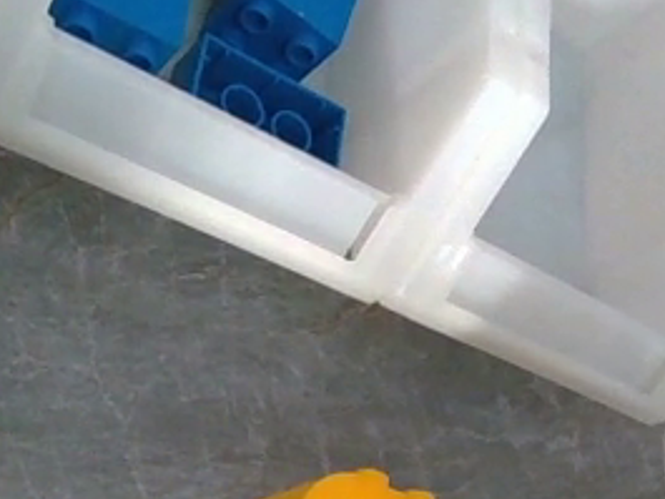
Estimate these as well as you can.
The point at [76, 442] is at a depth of 23.5 centimeters.
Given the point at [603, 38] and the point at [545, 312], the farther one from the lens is the point at [603, 38].
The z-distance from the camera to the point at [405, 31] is 29.6 centimeters.
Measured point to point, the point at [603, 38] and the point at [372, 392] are 20.1 centimeters apart.
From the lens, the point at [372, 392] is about 29.5 centimeters away.
